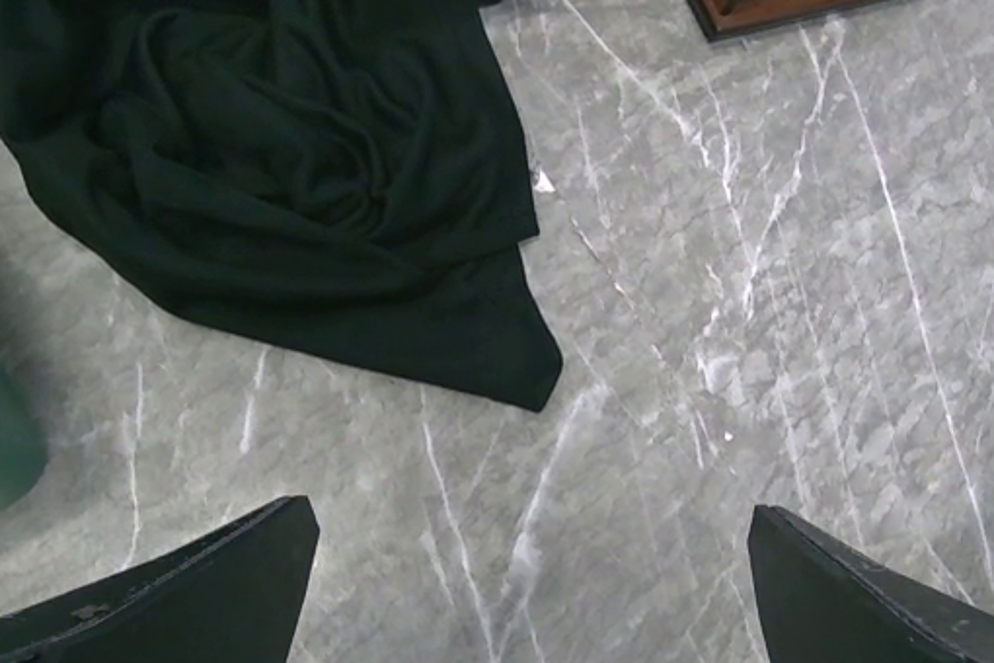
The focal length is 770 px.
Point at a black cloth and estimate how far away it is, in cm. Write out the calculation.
Location: (279, 135)
Opposite edges: (26, 182), (529, 182)
Span in the image = 529 - 26 = 503 px
Physical span ≈ 20.5 cm
Depth = focal length · physical span / span in the image = 770 · 20.5 / 503 = 31.4 cm
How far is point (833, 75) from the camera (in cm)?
46.1
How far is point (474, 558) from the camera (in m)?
0.343
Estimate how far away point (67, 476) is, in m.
0.307
